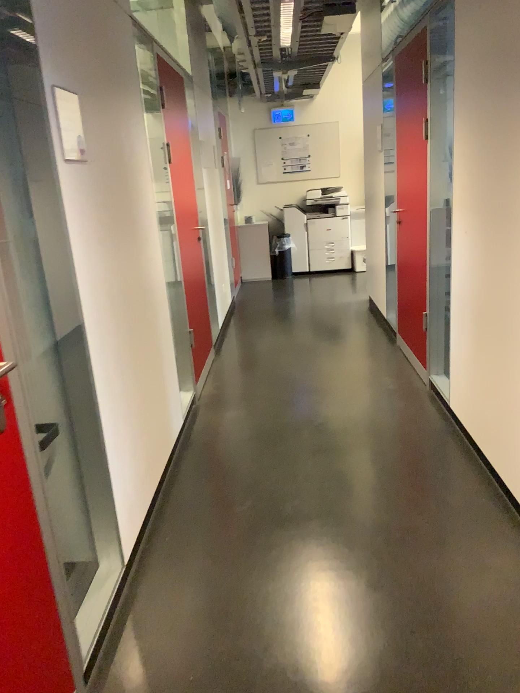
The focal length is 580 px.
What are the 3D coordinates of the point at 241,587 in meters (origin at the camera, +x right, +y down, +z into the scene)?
(-0.06, 0.88, 2.05)

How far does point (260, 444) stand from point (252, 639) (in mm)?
1371

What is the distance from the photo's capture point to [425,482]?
262 cm

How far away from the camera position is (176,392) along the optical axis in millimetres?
3240

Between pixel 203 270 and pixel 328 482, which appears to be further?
pixel 203 270

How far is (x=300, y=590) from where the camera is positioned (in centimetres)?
201

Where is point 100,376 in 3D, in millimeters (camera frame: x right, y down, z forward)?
(-539, 127, 1958)

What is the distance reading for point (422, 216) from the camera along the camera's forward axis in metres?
3.56

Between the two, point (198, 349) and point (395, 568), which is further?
point (198, 349)

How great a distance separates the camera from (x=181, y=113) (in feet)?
13.3

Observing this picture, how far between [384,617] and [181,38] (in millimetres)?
3980

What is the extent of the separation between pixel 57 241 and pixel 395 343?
3.36 m

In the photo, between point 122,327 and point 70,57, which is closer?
point 70,57

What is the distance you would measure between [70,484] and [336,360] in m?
2.62

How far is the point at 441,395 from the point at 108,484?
2.22 meters

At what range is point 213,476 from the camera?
2842 mm

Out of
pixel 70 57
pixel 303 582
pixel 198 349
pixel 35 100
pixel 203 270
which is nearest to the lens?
pixel 35 100

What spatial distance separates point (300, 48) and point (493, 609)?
411 centimetres

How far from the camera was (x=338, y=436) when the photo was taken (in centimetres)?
313

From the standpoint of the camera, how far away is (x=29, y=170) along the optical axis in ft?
5.71

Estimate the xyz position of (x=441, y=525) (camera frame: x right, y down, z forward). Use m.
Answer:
(0.73, 0.74, 2.30)

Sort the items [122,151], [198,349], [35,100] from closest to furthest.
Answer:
[35,100] < [122,151] < [198,349]

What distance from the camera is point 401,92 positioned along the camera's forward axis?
382 centimetres
